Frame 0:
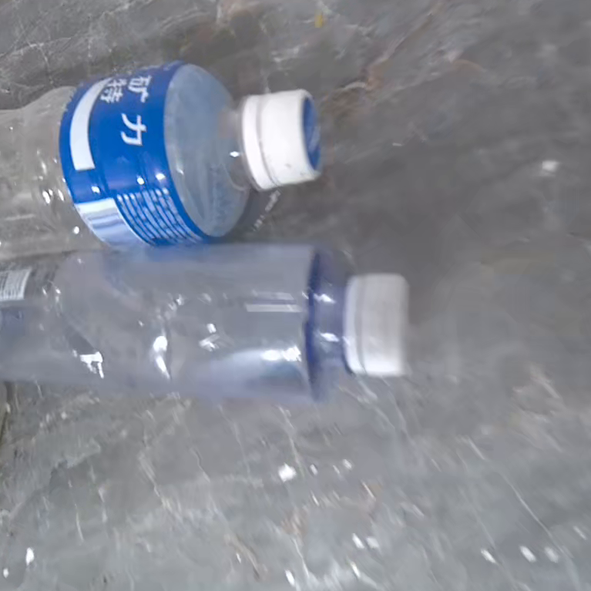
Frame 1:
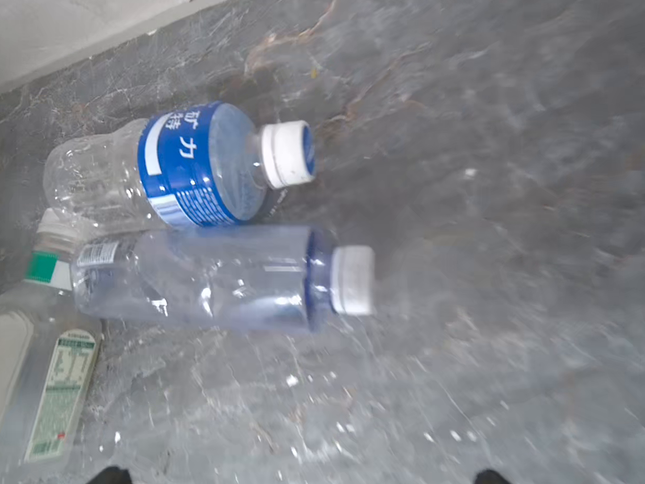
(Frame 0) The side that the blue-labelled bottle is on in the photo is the left.
